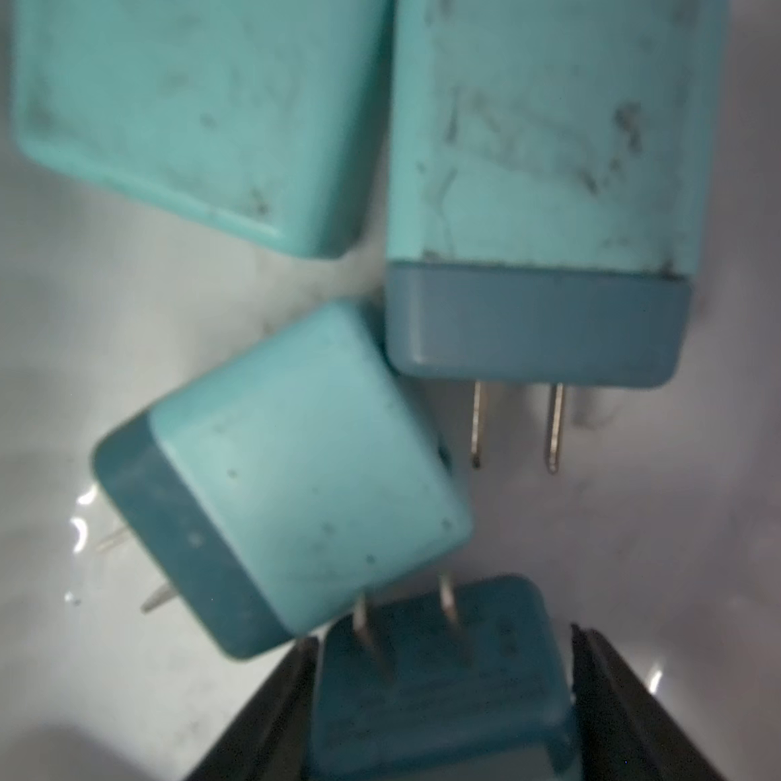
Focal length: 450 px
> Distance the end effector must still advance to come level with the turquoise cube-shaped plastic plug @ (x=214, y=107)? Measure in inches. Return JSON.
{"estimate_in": 0.2}
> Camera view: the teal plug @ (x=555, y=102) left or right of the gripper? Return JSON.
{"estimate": "right"}
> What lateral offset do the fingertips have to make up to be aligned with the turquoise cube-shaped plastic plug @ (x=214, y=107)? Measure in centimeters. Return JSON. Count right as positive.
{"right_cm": -3.2}
